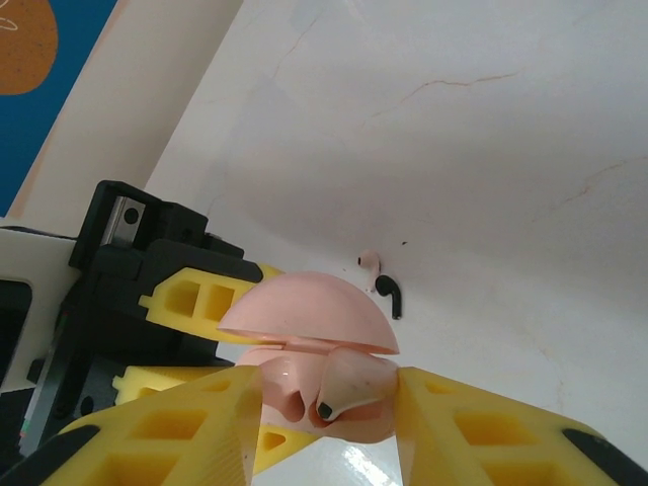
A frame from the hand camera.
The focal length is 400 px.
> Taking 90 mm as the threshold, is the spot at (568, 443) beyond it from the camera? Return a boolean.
false
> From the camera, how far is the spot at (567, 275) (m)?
0.225
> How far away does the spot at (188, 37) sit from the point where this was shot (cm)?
64.4
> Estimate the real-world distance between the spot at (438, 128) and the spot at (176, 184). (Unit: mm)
373
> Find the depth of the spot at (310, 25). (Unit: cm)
47.0
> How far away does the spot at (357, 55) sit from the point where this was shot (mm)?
400
